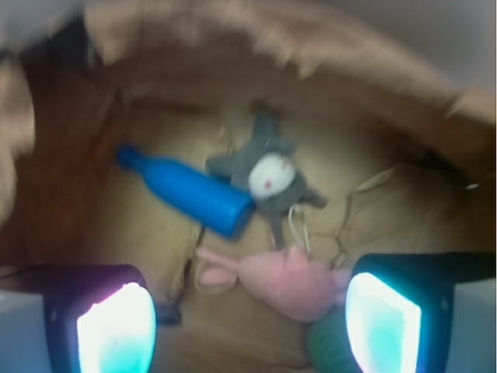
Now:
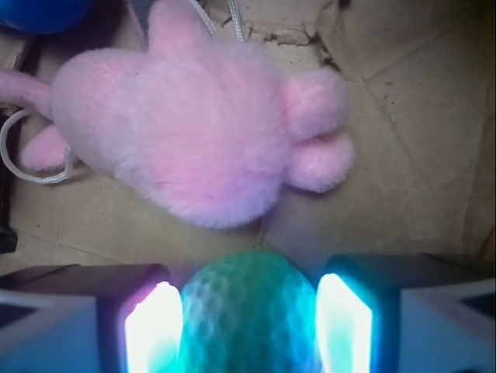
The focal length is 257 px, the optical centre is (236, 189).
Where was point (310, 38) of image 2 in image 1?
[334, 237]
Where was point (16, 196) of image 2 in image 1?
[185, 297]
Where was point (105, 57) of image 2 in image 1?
[266, 261]
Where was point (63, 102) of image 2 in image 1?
[248, 275]
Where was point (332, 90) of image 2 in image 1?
[344, 276]
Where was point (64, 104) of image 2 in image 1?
[249, 276]
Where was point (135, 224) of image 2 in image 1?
[252, 314]
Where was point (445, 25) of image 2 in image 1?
[392, 234]
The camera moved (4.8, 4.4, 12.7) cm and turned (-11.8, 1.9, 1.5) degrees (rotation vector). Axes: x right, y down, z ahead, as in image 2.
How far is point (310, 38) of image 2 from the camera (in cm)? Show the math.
In image 1: (334, 237)
Lens distortion: too large to triangulate
Estimated depth ~ 8.4 cm
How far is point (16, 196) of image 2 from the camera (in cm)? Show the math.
In image 1: (185, 297)
Lens distortion: too large to triangulate
Estimated depth ~ 10.6 cm
